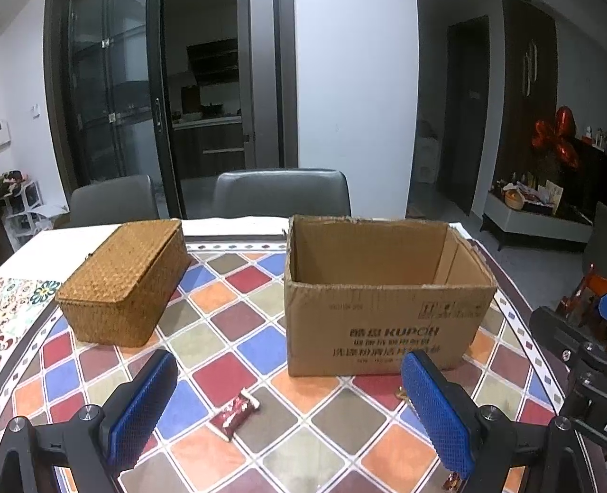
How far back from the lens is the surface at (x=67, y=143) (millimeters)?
Estimated at 1376 millimeters.
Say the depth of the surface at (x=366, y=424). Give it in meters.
0.283 meters, roughly.
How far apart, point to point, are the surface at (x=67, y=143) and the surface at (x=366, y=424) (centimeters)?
Straight line: 215.9 centimeters.
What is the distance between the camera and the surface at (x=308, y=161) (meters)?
I'd estimate 1.437 meters.
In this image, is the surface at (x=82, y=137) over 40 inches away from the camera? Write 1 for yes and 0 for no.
1
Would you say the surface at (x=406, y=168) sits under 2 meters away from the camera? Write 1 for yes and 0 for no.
1
